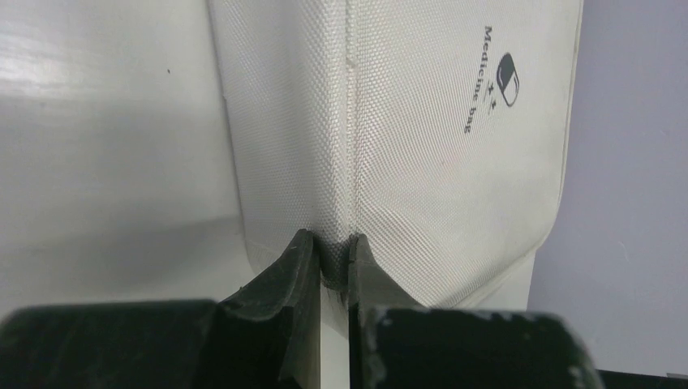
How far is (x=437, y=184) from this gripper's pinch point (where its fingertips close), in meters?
0.07

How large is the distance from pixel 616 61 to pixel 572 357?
700 mm

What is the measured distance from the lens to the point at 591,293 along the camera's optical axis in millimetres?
594

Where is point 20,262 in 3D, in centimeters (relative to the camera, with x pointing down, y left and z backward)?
(2.4, 12.3, -13.1)

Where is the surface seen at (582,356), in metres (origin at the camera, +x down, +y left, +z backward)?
(0.014, -0.020, -0.030)

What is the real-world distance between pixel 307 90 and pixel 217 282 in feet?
0.39

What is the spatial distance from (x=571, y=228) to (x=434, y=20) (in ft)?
1.89

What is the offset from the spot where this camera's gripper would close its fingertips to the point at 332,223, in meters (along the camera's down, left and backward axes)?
(-0.007, 0.002, 0.016)

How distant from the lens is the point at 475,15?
0.19 metres

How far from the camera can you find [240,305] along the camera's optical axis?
0.07 metres

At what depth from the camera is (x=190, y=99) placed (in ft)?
0.54

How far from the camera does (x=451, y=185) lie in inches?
7.85

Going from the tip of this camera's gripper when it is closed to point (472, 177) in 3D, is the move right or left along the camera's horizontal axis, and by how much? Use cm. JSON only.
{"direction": "right", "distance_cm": 8.0}

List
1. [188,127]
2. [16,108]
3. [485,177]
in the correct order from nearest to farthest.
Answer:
[16,108] → [188,127] → [485,177]

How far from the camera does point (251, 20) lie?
5.43 inches

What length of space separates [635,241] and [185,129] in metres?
0.66

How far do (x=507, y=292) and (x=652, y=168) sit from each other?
290 millimetres

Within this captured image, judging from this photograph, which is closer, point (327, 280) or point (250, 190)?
point (327, 280)

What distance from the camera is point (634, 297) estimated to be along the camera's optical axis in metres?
0.55

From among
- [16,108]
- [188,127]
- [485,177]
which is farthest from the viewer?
[485,177]

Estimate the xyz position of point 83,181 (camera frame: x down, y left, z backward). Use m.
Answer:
(-0.007, 0.107, -0.140)

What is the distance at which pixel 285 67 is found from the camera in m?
0.13

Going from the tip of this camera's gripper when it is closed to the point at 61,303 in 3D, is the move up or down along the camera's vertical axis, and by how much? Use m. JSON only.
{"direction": "down", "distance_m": 0.026}

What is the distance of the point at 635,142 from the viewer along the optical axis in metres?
0.54

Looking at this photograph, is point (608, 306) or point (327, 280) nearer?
point (327, 280)

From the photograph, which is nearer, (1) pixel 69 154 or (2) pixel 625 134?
(1) pixel 69 154

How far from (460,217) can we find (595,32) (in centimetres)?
56.8
